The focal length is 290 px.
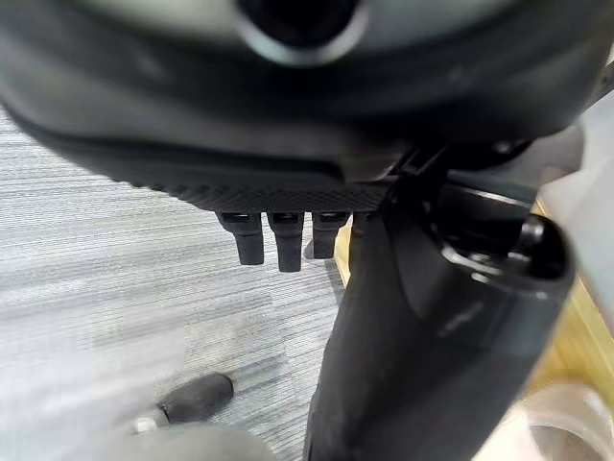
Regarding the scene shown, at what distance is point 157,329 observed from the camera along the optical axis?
537mm

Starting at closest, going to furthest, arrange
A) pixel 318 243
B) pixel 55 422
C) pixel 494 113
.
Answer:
pixel 494 113, pixel 318 243, pixel 55 422

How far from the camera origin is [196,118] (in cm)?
5.2

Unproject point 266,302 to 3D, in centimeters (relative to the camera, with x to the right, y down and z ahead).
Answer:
(-11.0, 12.1, 59.5)

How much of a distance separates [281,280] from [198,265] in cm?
16.6

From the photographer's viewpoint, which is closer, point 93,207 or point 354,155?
point 354,155

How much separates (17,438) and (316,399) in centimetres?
64.7

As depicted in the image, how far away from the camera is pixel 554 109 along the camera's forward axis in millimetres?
53

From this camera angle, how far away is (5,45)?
41 millimetres

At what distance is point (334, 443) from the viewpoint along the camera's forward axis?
8.1cm

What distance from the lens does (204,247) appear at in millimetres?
585

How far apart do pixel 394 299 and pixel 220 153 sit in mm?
47

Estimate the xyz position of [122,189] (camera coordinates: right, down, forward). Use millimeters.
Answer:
(-382, -102, 568)

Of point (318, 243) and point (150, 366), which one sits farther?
point (150, 366)

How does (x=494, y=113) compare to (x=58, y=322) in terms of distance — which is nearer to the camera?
(x=494, y=113)

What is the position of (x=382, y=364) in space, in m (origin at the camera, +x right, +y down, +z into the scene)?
(0.014, 0.027, 0.065)

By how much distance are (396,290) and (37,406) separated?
2.198ft

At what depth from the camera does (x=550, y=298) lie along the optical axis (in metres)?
0.051

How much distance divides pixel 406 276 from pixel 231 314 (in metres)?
0.563

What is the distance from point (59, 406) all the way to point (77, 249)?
0.261 metres

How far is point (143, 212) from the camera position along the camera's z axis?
56.9 centimetres

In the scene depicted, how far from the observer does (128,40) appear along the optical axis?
42mm

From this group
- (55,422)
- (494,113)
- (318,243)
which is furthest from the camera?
(55,422)
